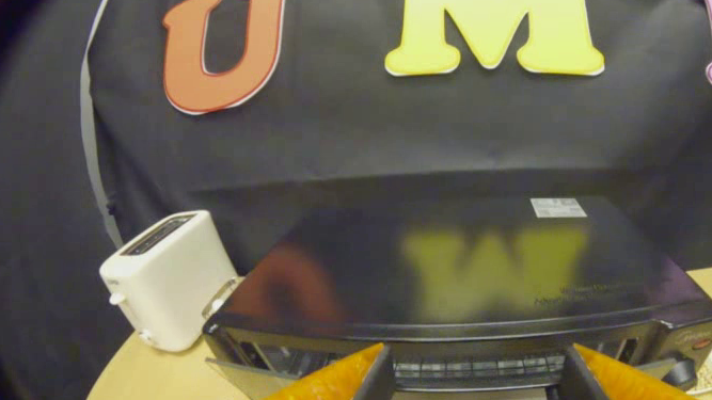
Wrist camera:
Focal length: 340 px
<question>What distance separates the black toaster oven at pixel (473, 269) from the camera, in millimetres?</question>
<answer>Looks like 215 millimetres.</answer>
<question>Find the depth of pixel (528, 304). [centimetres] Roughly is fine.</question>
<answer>Somewhere near 17 centimetres.</answer>
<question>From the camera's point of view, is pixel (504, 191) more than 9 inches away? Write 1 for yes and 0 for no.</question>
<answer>1</answer>
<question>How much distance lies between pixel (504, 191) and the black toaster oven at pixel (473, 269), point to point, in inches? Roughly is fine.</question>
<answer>Estimated: 13 inches.</answer>
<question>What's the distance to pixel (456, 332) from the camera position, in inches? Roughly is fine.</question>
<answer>About 6 inches.</answer>
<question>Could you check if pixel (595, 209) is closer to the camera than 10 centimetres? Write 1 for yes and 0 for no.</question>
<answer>0</answer>
